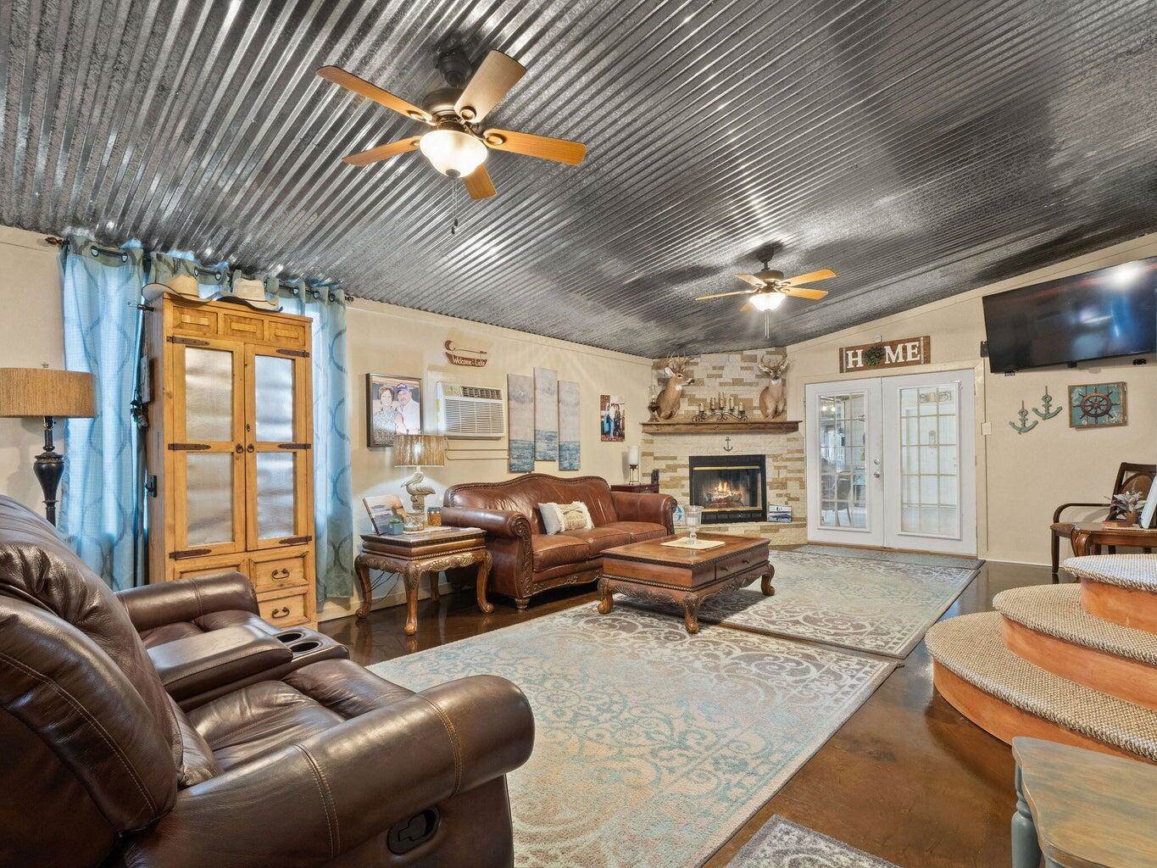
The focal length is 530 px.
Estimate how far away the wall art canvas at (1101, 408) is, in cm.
495.6
